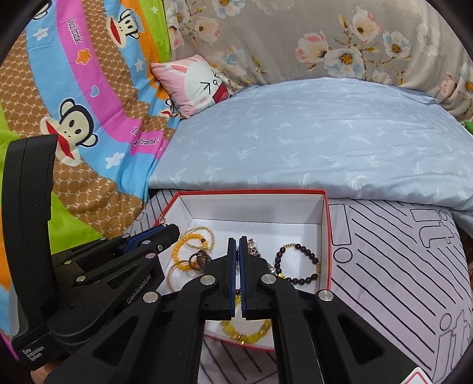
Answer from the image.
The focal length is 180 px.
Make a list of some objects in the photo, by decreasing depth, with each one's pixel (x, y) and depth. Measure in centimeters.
- pink rabbit pillow: [193, 86]; 72.7 cm
- white box: [274, 219]; 26.6 cm
- brown bead bracelet: [199, 260]; 24.7 cm
- black bead bracelet: [307, 252]; 21.6 cm
- yellow bead bracelet: [228, 328]; 16.8 cm

